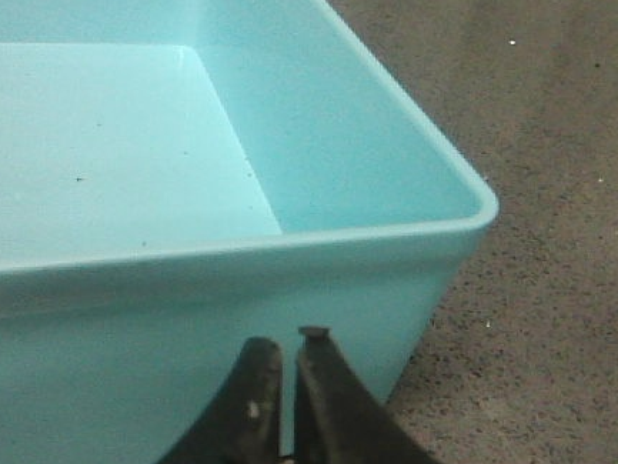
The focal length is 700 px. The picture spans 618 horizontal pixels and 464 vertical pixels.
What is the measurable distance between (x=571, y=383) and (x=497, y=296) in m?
0.05

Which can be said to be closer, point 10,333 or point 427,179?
point 10,333

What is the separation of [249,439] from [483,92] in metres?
0.43

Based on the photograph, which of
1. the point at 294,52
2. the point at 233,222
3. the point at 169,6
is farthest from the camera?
the point at 169,6

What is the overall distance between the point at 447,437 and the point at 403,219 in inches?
3.44

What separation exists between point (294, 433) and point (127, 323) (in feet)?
0.21

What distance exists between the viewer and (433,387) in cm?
27.1

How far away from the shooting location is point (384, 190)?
0.753ft

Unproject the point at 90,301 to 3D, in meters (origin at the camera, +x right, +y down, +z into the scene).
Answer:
(-0.047, 0.015, 0.149)

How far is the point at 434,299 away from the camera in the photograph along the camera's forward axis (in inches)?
7.60

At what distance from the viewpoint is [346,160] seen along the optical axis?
0.831ft

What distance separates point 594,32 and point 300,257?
0.54 meters

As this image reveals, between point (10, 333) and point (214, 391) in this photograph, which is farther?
point (214, 391)

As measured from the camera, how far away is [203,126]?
0.37m

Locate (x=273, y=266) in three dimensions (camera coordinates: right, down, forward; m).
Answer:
(-0.008, 0.008, 0.160)

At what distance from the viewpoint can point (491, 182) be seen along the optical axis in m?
0.39

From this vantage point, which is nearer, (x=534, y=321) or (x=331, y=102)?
(x=331, y=102)

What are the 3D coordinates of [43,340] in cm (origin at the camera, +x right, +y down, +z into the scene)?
(-5.8, 2.4, 15.3)

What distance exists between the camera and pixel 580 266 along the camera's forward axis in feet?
1.14

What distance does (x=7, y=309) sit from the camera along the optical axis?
143mm

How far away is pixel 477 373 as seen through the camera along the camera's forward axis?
28.1 cm

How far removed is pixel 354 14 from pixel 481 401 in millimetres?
362

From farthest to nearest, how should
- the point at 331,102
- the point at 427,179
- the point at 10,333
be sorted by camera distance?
the point at 331,102 → the point at 427,179 → the point at 10,333
